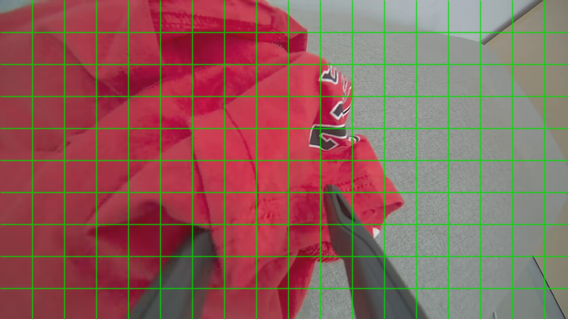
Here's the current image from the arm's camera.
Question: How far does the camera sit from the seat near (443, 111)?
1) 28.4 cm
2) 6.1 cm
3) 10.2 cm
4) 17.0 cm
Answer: 1)

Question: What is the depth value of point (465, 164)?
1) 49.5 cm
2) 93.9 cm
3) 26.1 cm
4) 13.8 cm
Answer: 3)

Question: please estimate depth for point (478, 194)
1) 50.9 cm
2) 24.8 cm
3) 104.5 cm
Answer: 2)

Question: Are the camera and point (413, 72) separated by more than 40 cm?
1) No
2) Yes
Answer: 1)

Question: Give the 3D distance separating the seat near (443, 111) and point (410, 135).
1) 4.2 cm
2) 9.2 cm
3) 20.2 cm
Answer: 2)

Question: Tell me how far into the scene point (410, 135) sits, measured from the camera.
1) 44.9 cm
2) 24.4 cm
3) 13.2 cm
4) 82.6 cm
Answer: 2)

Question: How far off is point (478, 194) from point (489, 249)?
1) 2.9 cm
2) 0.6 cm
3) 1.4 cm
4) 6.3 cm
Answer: 4)

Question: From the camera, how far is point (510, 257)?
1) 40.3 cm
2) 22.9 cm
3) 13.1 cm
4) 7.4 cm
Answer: 2)

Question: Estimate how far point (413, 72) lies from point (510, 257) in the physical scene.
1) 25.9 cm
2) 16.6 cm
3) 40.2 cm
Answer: 1)

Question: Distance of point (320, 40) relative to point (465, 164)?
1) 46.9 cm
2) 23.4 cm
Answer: 2)

